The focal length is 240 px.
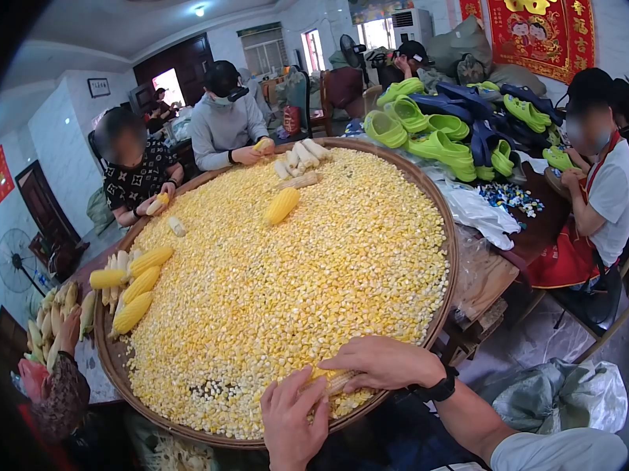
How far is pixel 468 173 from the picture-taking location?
0.722m

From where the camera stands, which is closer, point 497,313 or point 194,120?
point 497,313

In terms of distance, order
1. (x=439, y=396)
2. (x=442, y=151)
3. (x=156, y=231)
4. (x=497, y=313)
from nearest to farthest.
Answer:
(x=439, y=396)
(x=497, y=313)
(x=442, y=151)
(x=156, y=231)

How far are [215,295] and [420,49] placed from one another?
66.08 inches

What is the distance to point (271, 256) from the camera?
0.626 meters

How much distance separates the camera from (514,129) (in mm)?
870

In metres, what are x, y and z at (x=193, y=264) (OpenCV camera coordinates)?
(-0.376, 0.091, 0.677)

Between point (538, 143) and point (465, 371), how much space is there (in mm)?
1206

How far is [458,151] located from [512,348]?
91.3 cm

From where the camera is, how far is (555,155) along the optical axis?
64.4cm

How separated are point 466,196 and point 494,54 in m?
2.176

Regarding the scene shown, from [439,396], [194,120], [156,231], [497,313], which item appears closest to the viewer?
[439,396]

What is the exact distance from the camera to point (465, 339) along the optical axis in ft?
1.587

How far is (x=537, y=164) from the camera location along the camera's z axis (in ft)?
2.234

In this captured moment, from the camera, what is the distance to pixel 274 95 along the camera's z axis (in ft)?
14.909

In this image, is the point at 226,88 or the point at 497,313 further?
the point at 226,88

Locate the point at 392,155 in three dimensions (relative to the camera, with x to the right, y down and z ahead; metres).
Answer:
(0.275, -0.288, 0.799)

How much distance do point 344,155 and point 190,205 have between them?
676 mm

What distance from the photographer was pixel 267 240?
2.208 feet

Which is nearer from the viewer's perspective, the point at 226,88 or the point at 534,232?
the point at 534,232

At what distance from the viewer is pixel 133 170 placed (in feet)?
3.228

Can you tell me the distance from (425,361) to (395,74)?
1689 millimetres

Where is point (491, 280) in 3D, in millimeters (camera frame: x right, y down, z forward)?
(424, 114, 464)
